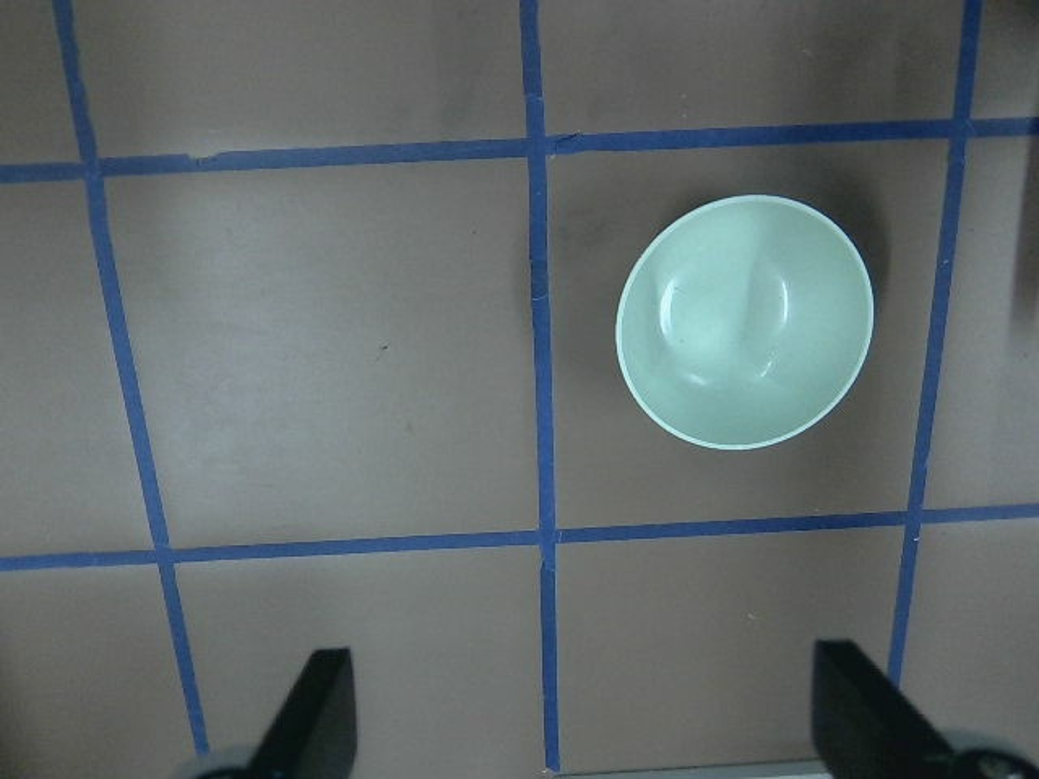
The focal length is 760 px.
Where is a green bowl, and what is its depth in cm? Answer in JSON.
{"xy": [744, 315], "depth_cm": 43.8}
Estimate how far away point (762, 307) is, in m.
0.435
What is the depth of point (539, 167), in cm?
41.9
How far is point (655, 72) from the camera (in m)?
0.406
